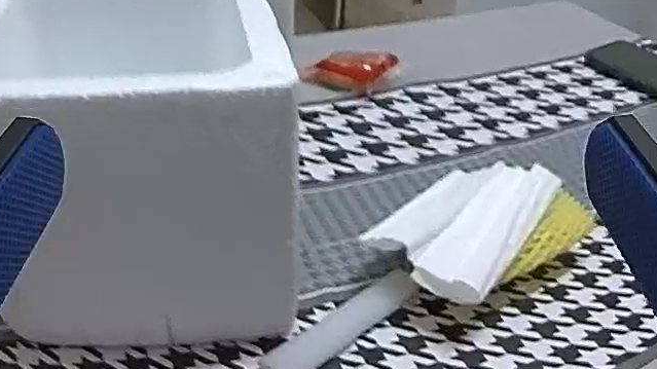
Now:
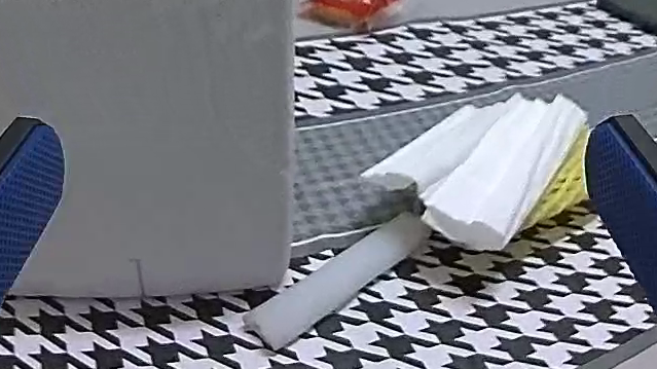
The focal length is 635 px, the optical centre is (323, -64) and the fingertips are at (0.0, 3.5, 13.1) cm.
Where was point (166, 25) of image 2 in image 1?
[190, 132]
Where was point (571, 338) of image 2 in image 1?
out of view
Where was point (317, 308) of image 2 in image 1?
[321, 352]
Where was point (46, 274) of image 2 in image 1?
[84, 325]
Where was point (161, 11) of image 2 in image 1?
[186, 120]
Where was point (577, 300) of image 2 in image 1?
[547, 345]
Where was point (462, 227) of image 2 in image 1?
[444, 285]
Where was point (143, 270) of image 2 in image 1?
[171, 323]
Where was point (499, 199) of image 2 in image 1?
[478, 260]
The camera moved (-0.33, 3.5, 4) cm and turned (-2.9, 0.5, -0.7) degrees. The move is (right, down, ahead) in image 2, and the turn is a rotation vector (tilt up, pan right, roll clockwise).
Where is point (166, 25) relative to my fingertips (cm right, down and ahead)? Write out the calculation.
Same point in image 1: (190, 132)
Lens distortion: too large to triangulate
Depth by eye ≈ 20.4 cm
Right of the camera ≈ -5.2 cm
Down from the camera ≈ 2.9 cm
Offset = (right, down, depth) - fingertips = (-5.2, 2.9, 20.4) - (0.0, 3.5, 13.1) = (-5.2, -0.6, 7.3) cm
Between the fingers? no
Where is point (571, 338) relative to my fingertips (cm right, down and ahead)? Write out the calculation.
Same point in image 1: out of view, so can't triangulate
Depth by eye ≈ 21.6 cm
Right of the camera ≈ 10.6 cm
Down from the camera ≈ 17.2 cm
Offset = (right, down, depth) - fingertips = (10.6, 17.2, 21.6) - (0.0, 3.5, 13.1) = (10.6, 13.7, 8.5) cm
Between the fingers? no
